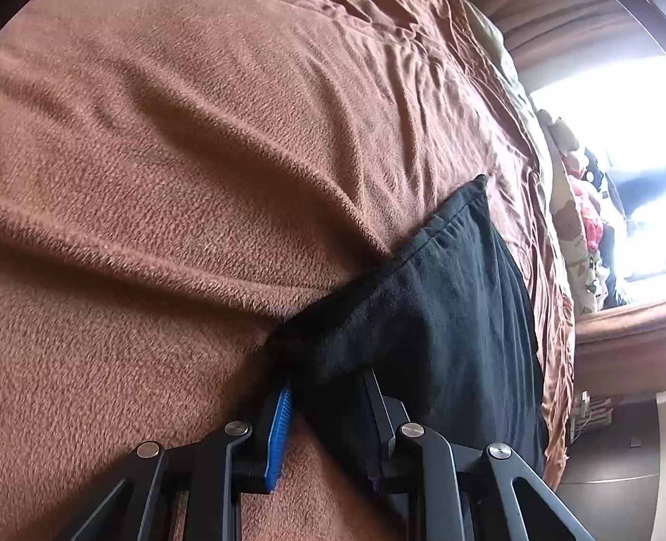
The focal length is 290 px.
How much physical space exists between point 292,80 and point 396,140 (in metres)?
0.100

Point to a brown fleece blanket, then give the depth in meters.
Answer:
(152, 180), 0.084 meters

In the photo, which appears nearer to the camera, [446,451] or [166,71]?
[446,451]

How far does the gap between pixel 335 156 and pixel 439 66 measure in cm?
39.8

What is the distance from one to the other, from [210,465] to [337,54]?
268mm

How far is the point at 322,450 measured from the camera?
0.103 m

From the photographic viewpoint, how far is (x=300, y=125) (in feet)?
0.447

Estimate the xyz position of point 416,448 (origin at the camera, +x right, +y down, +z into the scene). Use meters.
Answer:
(0.023, 0.047, 0.066)

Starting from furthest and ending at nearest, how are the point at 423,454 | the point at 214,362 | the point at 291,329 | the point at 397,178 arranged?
the point at 397,178 > the point at 291,329 > the point at 214,362 > the point at 423,454

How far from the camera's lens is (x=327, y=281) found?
4.83 inches

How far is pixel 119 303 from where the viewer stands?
66 mm

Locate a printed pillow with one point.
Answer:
(574,215)

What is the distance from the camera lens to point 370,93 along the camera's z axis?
209 millimetres

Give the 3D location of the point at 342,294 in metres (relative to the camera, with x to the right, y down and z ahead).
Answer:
(0.004, 0.010, 0.117)

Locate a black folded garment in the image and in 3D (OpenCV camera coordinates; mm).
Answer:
(439,309), at (56, 20, 146)

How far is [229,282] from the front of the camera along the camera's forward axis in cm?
8.6

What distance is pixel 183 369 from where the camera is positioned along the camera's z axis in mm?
75

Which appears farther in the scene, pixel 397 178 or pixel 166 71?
pixel 397 178

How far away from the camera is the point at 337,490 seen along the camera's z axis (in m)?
0.100

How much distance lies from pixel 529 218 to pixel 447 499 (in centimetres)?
62.3
